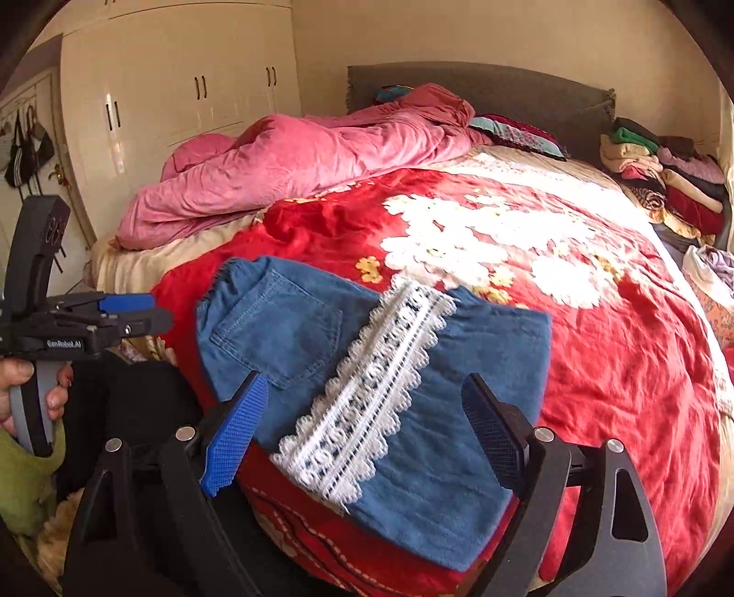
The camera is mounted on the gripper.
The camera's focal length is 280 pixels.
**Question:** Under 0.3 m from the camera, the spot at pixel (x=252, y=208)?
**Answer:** no

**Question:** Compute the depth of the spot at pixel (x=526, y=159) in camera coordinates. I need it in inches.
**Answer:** about 41.9 in

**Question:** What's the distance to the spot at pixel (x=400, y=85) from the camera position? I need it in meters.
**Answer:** about 1.743 m

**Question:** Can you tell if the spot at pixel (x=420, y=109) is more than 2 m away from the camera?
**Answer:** no

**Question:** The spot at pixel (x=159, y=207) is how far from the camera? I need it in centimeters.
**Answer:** about 47.2 cm

